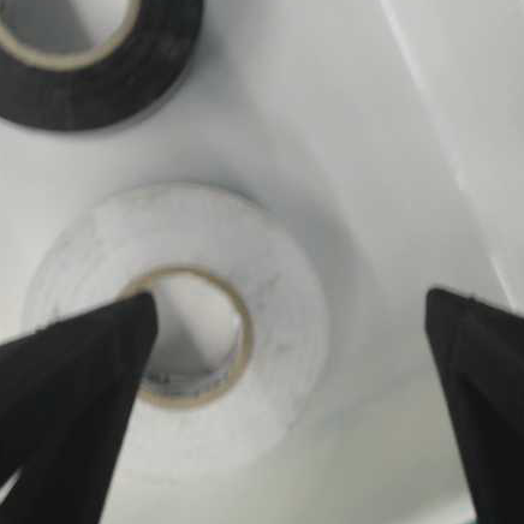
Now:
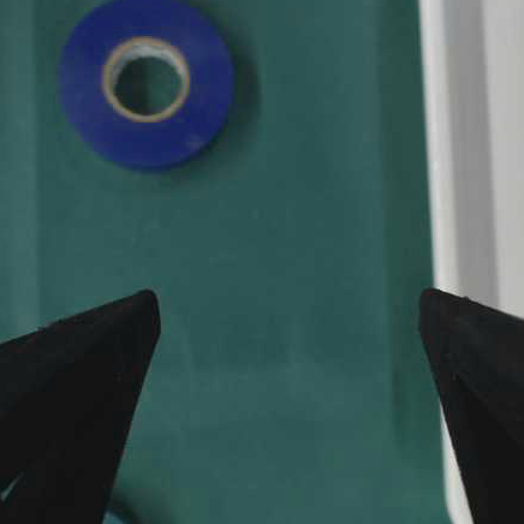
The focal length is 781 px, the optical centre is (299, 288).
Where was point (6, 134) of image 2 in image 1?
out of view
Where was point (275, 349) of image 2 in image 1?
out of view
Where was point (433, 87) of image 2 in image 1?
out of view
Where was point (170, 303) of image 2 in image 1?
out of view
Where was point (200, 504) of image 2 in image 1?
out of view
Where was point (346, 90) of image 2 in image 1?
out of view
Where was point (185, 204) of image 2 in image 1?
out of view
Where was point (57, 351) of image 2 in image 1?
on the gripper
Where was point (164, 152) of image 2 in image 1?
out of view
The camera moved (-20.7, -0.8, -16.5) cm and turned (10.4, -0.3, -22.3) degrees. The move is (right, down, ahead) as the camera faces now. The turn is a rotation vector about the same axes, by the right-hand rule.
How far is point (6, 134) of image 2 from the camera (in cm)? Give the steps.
Match in image 1: out of view, so can't triangulate
Depth ≈ 34.5 cm
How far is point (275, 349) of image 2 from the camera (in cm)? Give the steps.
Match in image 1: out of view, so can't triangulate
Depth ≈ 35.8 cm
